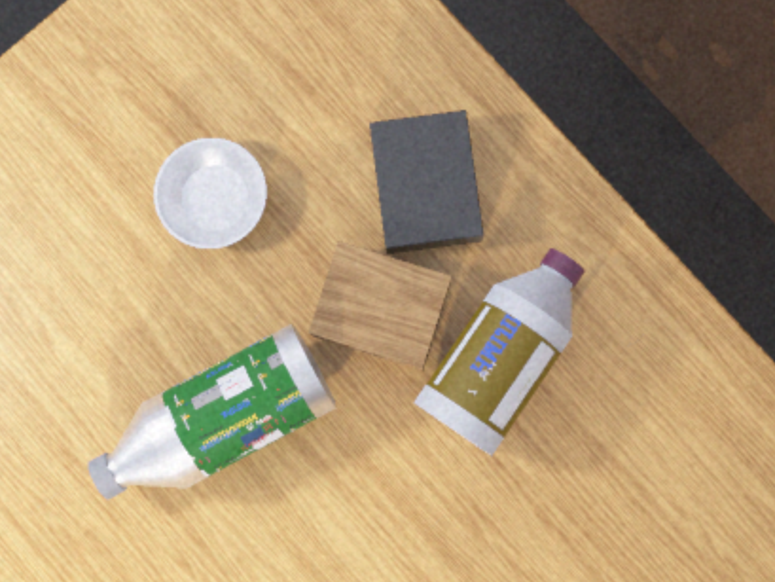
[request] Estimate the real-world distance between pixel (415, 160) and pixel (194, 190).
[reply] 16.7 cm
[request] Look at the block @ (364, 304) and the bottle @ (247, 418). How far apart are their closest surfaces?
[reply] 0.7 cm
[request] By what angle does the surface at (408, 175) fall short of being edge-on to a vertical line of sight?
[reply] 90 deg
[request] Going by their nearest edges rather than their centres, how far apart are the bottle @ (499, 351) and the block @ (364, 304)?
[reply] 0.8 cm
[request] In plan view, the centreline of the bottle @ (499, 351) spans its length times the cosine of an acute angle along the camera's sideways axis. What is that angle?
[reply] 55 deg
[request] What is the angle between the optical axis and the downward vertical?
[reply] 7 deg
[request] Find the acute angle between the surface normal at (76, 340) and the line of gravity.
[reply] 0 deg
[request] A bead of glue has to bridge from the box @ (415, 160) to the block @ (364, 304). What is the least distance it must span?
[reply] 0.6 cm
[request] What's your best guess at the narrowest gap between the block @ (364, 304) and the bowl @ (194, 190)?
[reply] 6.1 cm
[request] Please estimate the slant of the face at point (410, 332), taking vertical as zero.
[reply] 90 deg
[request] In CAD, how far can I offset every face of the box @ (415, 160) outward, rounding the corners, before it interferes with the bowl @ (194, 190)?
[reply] 8.0 cm
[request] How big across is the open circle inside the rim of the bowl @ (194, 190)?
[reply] 7.7 cm
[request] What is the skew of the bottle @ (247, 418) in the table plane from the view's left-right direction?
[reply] 28 deg
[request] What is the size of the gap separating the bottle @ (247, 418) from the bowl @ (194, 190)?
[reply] 7.3 cm
